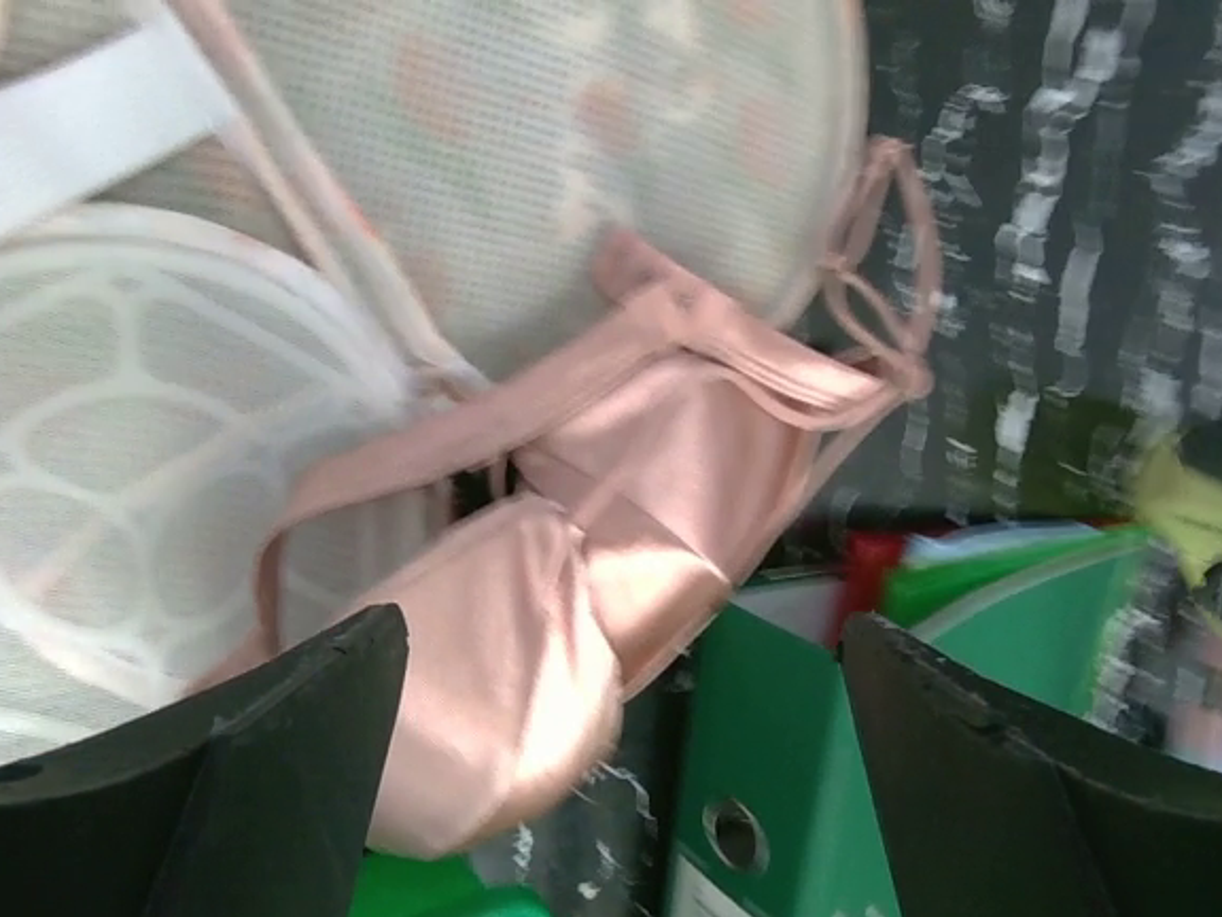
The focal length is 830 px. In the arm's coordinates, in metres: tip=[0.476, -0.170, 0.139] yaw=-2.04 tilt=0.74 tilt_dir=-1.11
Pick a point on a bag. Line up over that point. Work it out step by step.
Bag: pixel (665, 446)
Spot straight below the gripper: (505, 529)
Gap right in the image ≈ 0.060 m
Gap up in the image ≈ 0.010 m
Image right, in the arm's axes = (cos(yaw), sin(yaw)) = (cos(-2.04), sin(-2.04)) = (-0.452, -0.892)
Image up, in the arm's axes = (-sin(yaw), cos(yaw)) = (0.892, -0.452)
Move = gap right × image right + gap up × image up = 0.060 × (-0.452, -0.892) + 0.010 × (0.892, -0.452) = (-0.018, -0.058) m
Target = tip + move = (0.476, -0.170) + (-0.018, -0.058) = (0.458, -0.228) m
Length of the move = √((-0.018)² + (-0.058)²) = 0.061 m
Lined up before moving (within 0.02 m)? 0.061 ≥ 0.02, so no
